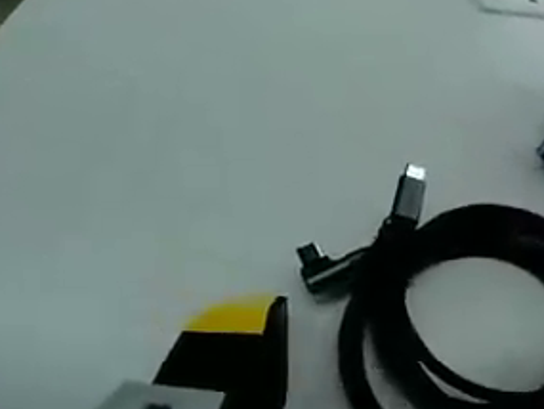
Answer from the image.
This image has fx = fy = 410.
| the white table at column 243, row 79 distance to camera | 22 centimeters. |
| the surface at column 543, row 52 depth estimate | 22 centimeters. |
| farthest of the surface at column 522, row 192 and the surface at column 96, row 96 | The surface at column 96, row 96. |
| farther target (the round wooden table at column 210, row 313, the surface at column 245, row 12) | Round wooden table not visible. |
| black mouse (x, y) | Not visible. |
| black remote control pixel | Black remote control not visible. |
